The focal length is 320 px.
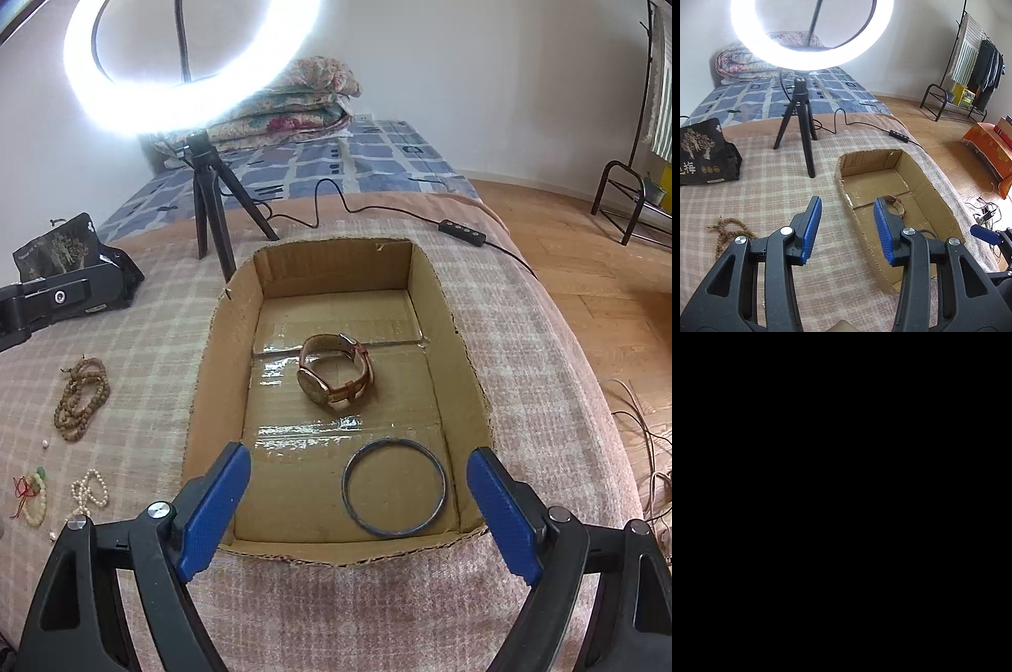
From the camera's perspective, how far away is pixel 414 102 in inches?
47.05

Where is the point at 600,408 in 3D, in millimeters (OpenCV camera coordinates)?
(255, 65, 224)

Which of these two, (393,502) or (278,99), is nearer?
(393,502)

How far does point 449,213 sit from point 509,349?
0.287 metres

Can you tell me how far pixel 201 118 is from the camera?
0.253m

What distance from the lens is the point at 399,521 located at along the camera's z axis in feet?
0.583

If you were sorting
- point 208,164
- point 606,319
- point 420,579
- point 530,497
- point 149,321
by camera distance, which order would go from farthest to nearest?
1. point 606,319
2. point 149,321
3. point 208,164
4. point 420,579
5. point 530,497

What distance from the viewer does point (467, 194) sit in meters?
0.558

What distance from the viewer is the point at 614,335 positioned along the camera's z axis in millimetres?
680

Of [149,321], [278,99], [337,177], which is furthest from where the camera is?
[278,99]

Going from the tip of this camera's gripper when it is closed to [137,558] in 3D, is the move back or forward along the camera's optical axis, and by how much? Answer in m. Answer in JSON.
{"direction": "back", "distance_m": 0.076}

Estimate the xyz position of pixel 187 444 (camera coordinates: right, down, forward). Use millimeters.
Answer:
(-89, 62, 167)

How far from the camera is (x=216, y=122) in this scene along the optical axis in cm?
87.1

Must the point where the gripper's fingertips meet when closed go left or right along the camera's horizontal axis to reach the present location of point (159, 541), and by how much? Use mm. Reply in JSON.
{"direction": "left", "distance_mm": 54}

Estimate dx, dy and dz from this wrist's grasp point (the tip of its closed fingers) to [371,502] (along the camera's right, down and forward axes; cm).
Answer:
(1.3, 6.3, 6.2)

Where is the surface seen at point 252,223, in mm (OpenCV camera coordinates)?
(-138, -186, 488)

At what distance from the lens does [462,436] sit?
18.9 cm

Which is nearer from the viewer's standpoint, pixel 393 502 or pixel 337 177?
pixel 393 502

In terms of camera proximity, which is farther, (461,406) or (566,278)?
(566,278)

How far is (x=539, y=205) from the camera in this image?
49.68 inches

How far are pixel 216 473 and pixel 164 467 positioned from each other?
0.178 metres

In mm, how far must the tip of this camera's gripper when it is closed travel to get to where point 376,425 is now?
107

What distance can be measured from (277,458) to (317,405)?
5.2 centimetres

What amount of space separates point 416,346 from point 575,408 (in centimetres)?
16.0

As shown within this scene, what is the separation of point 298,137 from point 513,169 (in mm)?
1203

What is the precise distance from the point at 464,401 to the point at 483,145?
168.1 centimetres

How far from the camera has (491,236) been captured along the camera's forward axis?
0.410m
